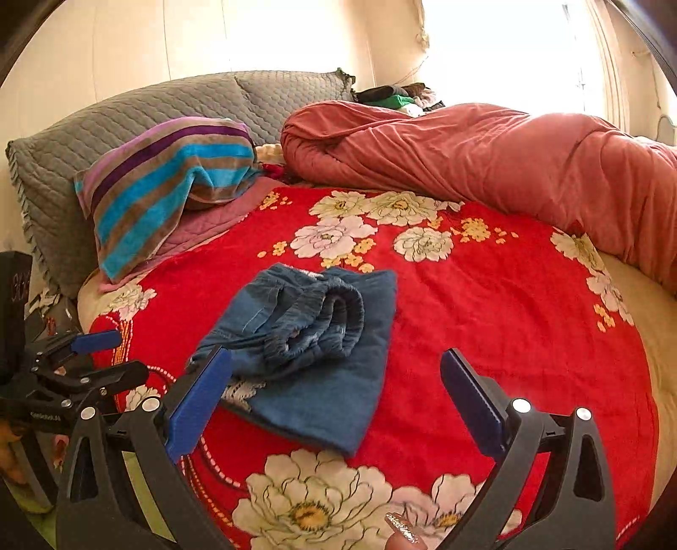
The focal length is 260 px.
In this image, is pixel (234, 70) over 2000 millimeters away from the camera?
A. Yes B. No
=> B.
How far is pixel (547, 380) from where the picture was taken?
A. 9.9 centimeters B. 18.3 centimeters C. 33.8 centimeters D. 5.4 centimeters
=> B.
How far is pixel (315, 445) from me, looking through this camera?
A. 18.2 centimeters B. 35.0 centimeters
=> A.
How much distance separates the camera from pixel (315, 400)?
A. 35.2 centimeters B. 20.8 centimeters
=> B.
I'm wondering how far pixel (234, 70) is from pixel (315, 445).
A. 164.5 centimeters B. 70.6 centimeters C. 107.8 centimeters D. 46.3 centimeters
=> A.
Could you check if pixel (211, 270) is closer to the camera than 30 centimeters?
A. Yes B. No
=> B.
